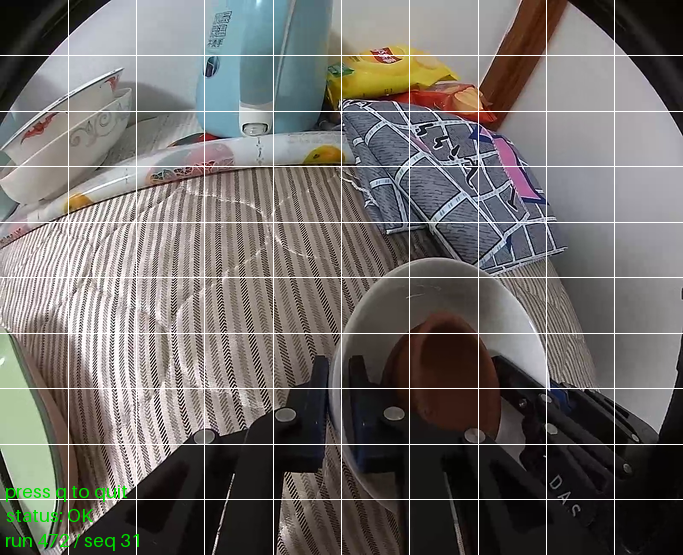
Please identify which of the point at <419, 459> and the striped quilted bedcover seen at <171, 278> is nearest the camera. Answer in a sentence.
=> The nearer to the camera, of the point at <419, 459> and the striped quilted bedcover seen at <171, 278>, is the point at <419, 459>.
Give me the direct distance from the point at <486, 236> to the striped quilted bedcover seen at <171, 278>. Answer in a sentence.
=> distance from the point at <486, 236> to the striped quilted bedcover seen at <171, 278> is roughly 8 inches
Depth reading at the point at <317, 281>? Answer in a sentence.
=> The point at <317, 281> appears at a camera distance of 7 inches.
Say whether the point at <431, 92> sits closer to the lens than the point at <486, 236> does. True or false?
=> false
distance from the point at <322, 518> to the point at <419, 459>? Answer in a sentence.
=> The vector from the point at <322, 518> to the point at <419, 459> has a length of 4 inches.
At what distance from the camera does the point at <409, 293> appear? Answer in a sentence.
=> From where the picture was taken, the point at <409, 293> is about 5 inches away.
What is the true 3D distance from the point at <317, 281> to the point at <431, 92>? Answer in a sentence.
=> distance from the point at <317, 281> to the point at <431, 92> is roughly 11 inches
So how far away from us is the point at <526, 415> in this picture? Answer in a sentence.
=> The camera depth at the point at <526, 415> is 4 inches.
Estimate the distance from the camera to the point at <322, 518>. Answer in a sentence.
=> The distance between the lens and the point at <322, 518> is 4 inches.
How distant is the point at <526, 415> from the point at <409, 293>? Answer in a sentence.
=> The vector from the point at <409, 293> to the point at <526, 415> has a length of 4 inches.
